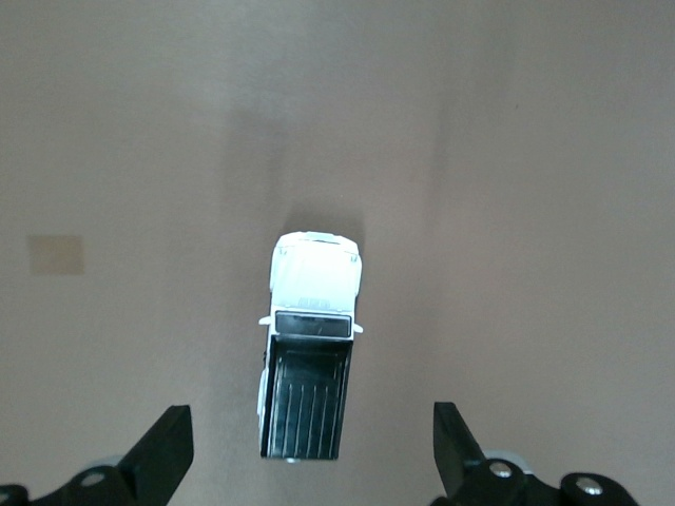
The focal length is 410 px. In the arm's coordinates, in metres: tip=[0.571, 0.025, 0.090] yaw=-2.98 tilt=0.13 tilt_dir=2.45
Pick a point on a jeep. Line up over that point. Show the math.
Jeep: pixel (308, 349)
Spot straight below the gripper: (312, 356)
Gap right in the image ≈ -0.002 m
Gap up in the image ≈ 0.004 m
Image right, in the arm's axes = (cos(yaw), sin(yaw)) = (cos(-2.98), sin(-2.98)) = (-0.987, -0.161)
Image up, in the arm's axes = (-sin(yaw), cos(yaw)) = (0.161, -0.987)
Move = gap right · image right + gap up · image up = -0.002 · (-0.987, -0.161) + 0.004 · (0.161, -0.987) = (0.003, -0.004) m
Target = tip + move = (0.571, 0.025) + (0.003, -0.004) = (0.574, 0.021) m
Distance to move = √(0.003² + (-0.004)²) = 0.005 m
Lined up before moving (within 0.02 m)? 0.005 < 0.02, so yes
